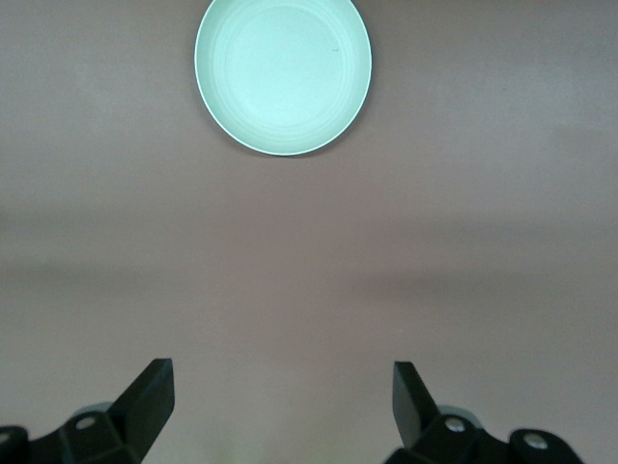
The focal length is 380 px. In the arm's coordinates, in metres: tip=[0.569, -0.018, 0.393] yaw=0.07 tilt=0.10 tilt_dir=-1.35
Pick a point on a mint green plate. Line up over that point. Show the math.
Mint green plate: pixel (284, 65)
Going straight down, the gripper lands at: (297, 217)
Gap right in the image ≈ -0.014 m
Gap up in the image ≈ 0.207 m
Image right, in the arm's axes = (cos(yaw), sin(yaw)) = (cos(0.07), sin(0.07)) = (0.998, 0.070)
Image up, in the arm's axes = (-sin(yaw), cos(yaw)) = (-0.070, 0.998)
Move = gap right × image right + gap up × image up = -0.014 × (0.998, 0.070) + 0.207 × (-0.070, 0.998) = (-0.028, 0.206) m
Target = tip + move = (0.569, -0.018) + (-0.028, 0.206) = (0.541, 0.188) m
Distance to move = √((-0.028)² + 0.206²) = 0.208 m
Lined up before the move (within 0.02 m)? 0.208 ≥ 0.02, so no
